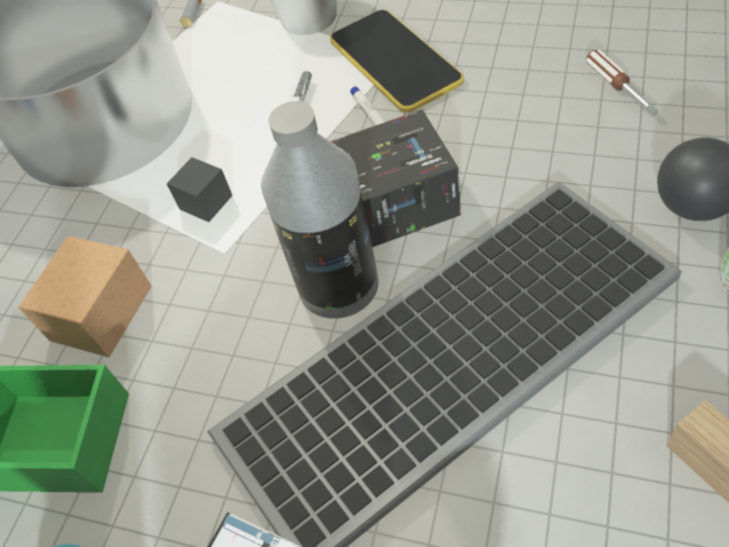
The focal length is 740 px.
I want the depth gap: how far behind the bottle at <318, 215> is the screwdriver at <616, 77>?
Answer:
roughly 0.202 m
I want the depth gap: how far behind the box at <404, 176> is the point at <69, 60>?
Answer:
roughly 0.226 m
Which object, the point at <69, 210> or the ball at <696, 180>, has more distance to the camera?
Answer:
the point at <69, 210>
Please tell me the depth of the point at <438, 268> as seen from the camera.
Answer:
roughly 0.604 m
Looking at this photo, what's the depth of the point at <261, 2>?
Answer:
roughly 0.882 m
